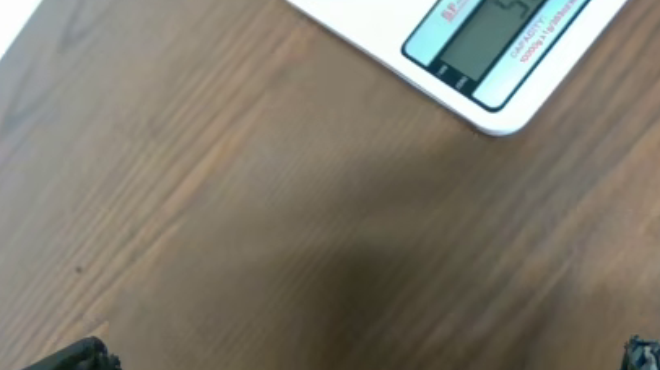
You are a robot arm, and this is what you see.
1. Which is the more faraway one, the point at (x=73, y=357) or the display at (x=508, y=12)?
display at (x=508, y=12)
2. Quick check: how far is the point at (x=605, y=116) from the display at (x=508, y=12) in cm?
5.8
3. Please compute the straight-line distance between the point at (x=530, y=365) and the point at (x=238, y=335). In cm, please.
13.7
